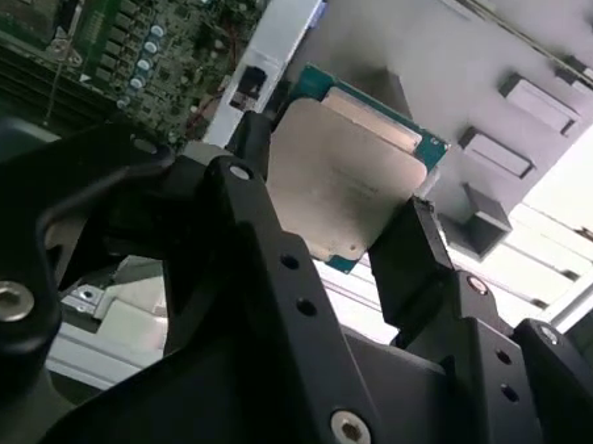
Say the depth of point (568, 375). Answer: I'd estimate 10.1 cm.
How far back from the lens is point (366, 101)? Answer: Close to 13.4 cm.
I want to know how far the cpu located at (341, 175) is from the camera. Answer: Close to 14.1 cm.
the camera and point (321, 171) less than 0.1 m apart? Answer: No
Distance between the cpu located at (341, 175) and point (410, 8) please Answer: Approximately 24.8 cm.
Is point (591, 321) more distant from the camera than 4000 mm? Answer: No
